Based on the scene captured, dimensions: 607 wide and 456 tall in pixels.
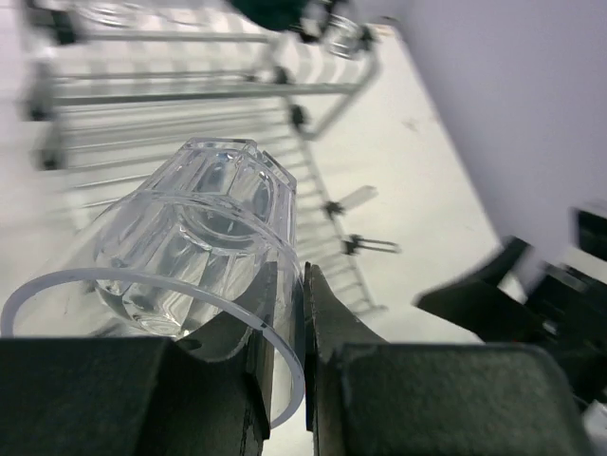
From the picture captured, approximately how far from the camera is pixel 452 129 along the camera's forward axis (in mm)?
842

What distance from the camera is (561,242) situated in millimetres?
704

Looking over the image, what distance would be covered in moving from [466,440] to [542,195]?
0.82 m

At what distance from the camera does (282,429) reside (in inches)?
17.70

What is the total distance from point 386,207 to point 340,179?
9.9 centimetres

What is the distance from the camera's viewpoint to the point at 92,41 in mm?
507

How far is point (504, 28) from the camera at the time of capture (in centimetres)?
70.6

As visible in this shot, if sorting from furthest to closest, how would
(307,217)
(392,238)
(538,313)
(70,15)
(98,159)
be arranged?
1. (392,238)
2. (307,217)
3. (98,159)
4. (538,313)
5. (70,15)

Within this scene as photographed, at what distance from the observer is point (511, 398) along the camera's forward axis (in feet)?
0.11

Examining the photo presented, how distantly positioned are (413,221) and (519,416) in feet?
2.16

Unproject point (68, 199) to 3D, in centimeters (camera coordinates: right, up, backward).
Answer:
(-28.3, 3.7, -43.0)

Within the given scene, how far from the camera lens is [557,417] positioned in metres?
0.03

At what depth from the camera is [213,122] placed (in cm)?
55.3

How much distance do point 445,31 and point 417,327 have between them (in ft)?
2.10

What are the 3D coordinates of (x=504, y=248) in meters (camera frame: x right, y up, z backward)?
(0.186, -0.017, -0.350)

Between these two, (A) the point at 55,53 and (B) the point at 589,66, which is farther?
(B) the point at 589,66

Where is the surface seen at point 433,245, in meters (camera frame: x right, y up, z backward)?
(0.227, -0.027, -0.673)

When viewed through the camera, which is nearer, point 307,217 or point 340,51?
point 340,51

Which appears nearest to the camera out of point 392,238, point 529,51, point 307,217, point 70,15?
point 70,15

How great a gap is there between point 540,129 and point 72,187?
776 mm

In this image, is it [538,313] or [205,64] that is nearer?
[538,313]

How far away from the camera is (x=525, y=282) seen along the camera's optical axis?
2.542 ft

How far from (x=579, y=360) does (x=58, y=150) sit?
47.0 centimetres
